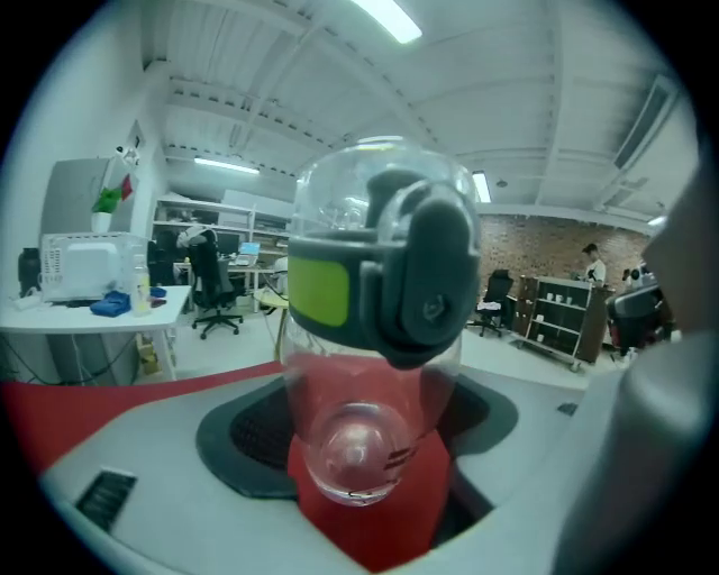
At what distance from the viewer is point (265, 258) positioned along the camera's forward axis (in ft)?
11.805

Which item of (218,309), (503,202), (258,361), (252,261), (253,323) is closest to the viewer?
(258,361)

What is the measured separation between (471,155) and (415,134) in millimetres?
1186

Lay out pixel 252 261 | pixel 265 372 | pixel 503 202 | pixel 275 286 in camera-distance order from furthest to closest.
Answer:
1. pixel 503 202
2. pixel 252 261
3. pixel 275 286
4. pixel 265 372

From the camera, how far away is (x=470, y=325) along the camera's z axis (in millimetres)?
2872

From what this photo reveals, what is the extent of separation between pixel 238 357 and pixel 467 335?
10.312 ft

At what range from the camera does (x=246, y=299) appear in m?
2.854

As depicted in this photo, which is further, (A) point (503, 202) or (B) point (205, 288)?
(A) point (503, 202)

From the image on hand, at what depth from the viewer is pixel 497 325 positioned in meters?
2.962

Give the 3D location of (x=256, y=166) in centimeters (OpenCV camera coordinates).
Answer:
(-230.3, -258.1, 292.8)

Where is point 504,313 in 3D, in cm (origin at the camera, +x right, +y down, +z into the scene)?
(265.0, 55.2, 257.4)

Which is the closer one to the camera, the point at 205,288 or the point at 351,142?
the point at 205,288

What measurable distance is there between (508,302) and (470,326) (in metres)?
0.844

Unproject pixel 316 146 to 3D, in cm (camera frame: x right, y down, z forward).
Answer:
(-75.8, -229.6, 231.7)

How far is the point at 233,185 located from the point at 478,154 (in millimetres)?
5144

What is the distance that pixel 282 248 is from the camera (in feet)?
11.990

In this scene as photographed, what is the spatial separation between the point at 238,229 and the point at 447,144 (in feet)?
13.044

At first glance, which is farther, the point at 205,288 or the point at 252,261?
the point at 252,261

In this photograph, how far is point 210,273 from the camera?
4.771 ft

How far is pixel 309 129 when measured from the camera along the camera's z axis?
1.981m

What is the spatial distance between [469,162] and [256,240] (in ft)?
14.156

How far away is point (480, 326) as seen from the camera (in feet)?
9.486

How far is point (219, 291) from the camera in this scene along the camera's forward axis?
4.997 ft
